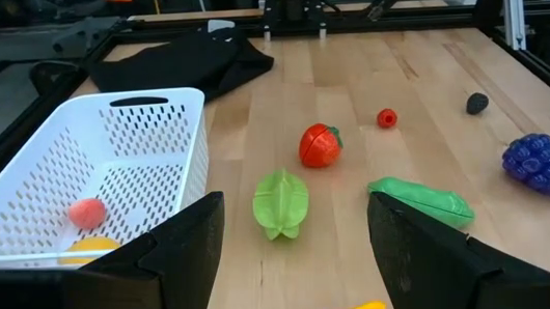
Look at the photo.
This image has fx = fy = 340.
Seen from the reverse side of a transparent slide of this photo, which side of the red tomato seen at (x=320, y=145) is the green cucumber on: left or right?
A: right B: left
B
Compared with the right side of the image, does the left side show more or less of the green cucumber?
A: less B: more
A
